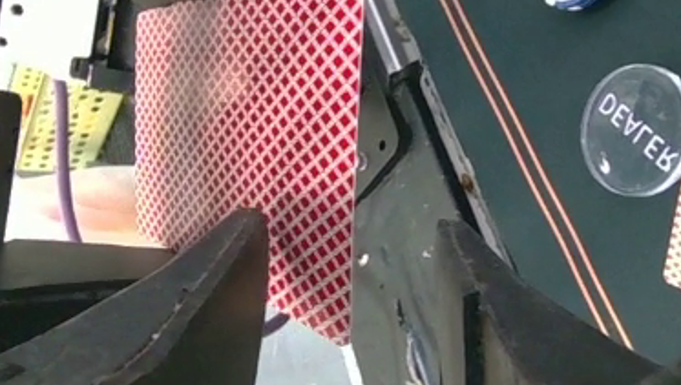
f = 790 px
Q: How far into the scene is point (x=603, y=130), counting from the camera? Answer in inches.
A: 12.0
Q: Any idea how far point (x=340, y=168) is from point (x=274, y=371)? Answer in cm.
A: 41.4
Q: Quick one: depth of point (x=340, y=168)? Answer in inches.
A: 5.9
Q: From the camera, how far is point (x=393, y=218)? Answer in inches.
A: 16.9
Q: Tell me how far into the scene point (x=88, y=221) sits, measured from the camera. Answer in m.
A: 0.672
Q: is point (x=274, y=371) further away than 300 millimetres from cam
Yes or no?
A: yes
